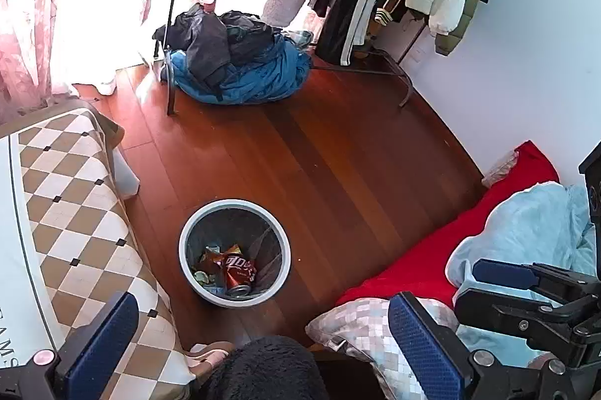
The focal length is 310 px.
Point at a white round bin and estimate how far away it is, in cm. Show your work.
Location: (224, 222)
Edges: (209, 204), (259, 303)
Size in the image = √((259 − 209)² + (303 − 204)²) = 111 px
True size ≈ 24.8 cm
Distance from the camera = focal length × true size / size in the image = 310 × 24.8 / 111 = 69.3 cm
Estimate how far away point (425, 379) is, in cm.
7.4
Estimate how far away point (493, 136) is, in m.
1.35
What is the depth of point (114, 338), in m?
0.09
